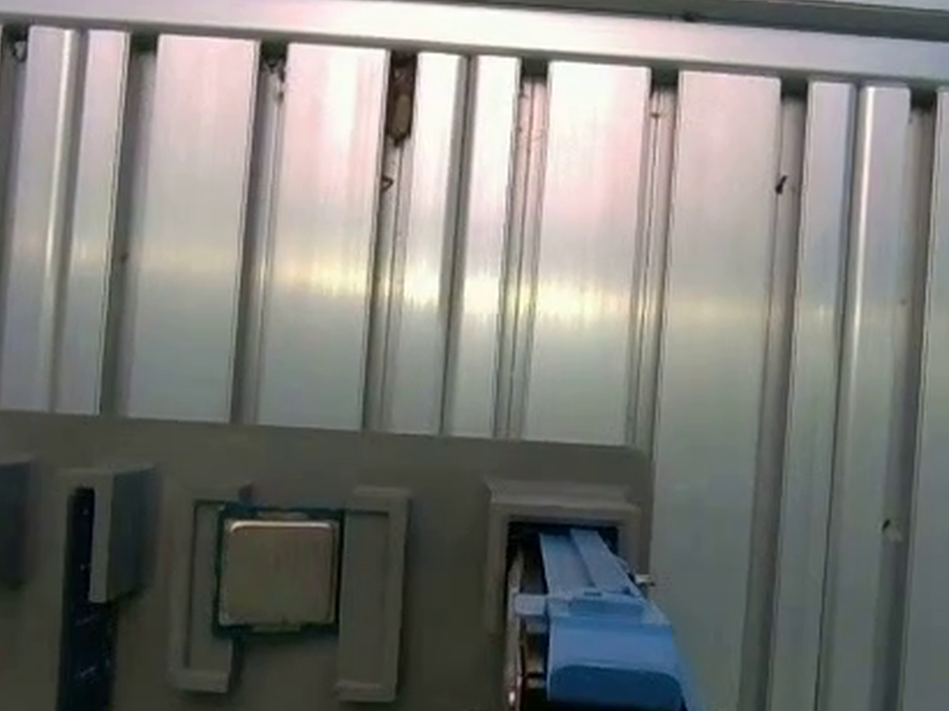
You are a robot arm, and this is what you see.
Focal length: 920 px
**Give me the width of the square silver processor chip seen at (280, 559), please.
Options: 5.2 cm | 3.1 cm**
3.1 cm

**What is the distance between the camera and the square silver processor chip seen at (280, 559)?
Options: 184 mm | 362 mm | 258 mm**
258 mm

